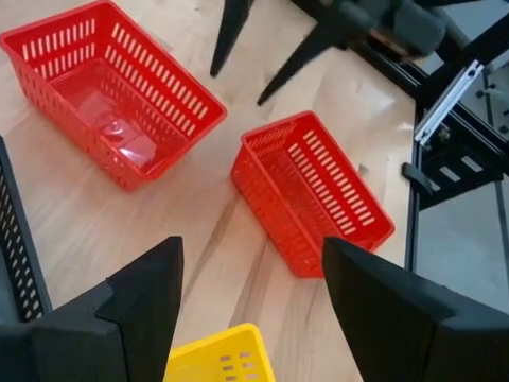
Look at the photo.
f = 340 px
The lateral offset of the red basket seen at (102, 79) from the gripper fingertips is thirteen centimetres to the left.
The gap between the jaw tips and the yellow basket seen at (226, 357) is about sixteen centimetres.
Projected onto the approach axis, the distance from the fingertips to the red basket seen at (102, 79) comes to twenty-five centimetres.
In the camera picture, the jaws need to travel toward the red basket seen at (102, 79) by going up.
